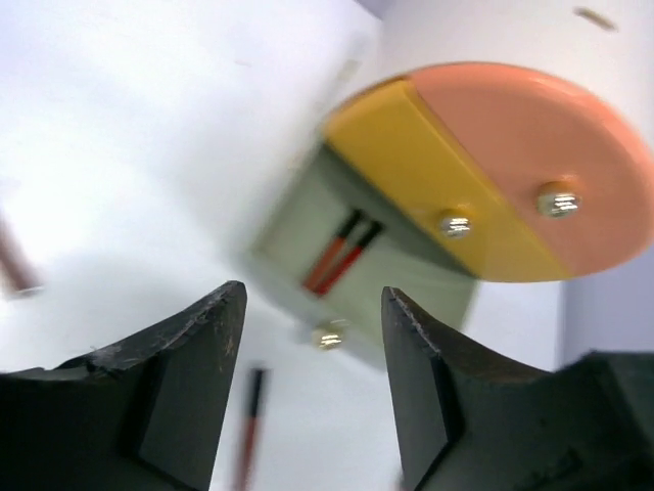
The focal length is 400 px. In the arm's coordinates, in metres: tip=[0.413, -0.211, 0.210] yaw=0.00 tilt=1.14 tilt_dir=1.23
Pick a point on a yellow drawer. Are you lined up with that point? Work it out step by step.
Yellow drawer: at (386, 133)
Spot straight below the gripper: (171, 300)
Offset right in the image ≈ 0.092 m
Offset up in the image ≈ 0.108 m
Image right, in the arm's axes = (cos(yaw), sin(yaw)) = (cos(0.00), sin(0.00)) = (1.000, 0.000)
Image up, in the arm's axes = (-sin(yaw), cos(yaw)) = (0.000, 1.000)
Move = offset right * image right + offset up * image up = 0.092 * (1.000, 0.000) + 0.108 * (0.000, 1.000) = (0.092, 0.108) m
Goal = tip + move = (0.413, -0.211) + (0.092, 0.108) = (0.505, -0.103) m
Distance to move = sqrt(0.092^2 + 0.108^2) = 0.142 m
Lined up (within 0.02 m)? 0.142 >= 0.02, so no
